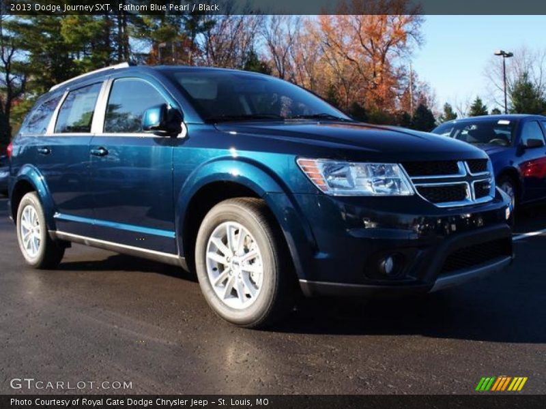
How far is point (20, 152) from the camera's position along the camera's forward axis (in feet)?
19.8

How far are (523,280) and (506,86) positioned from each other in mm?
37920

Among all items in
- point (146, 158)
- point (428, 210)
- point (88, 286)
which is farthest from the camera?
point (88, 286)

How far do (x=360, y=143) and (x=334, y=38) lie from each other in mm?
46745

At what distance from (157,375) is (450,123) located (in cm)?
789

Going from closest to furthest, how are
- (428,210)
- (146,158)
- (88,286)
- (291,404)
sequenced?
1. (291,404)
2. (428,210)
3. (146,158)
4. (88,286)

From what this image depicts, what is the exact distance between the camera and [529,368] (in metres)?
3.11

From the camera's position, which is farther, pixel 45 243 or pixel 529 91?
pixel 529 91

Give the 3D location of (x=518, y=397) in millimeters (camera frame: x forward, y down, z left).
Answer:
(2783, 948, -1202)

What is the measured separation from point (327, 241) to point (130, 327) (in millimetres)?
1559

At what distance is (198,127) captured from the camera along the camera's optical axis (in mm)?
4047

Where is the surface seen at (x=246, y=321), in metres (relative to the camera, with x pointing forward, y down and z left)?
(3.71, 0.76, 0.17)

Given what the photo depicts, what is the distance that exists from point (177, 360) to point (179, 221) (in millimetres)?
1115

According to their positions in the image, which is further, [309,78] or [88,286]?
[309,78]

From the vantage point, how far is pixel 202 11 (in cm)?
2905

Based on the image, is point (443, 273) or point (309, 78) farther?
point (309, 78)

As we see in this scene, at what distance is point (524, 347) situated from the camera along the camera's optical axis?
3412 millimetres

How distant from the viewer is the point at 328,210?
3.29 m

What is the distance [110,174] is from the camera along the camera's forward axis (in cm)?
465

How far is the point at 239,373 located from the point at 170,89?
2.27 m

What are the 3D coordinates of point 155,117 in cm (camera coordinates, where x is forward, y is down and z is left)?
(402, -62, 83)

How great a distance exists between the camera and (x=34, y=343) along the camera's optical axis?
3.65 metres

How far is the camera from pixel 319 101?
17.2ft
